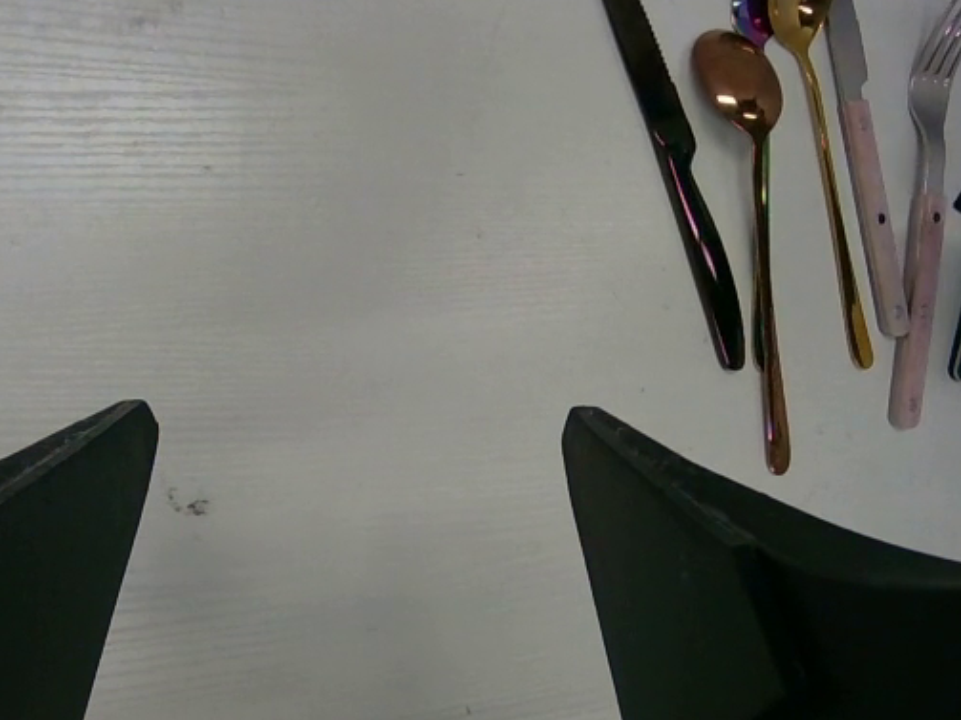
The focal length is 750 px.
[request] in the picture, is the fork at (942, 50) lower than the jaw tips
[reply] no
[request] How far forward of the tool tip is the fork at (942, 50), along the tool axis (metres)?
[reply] 0.263 metres
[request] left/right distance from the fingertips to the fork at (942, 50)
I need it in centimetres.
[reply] right 28.2 centimetres
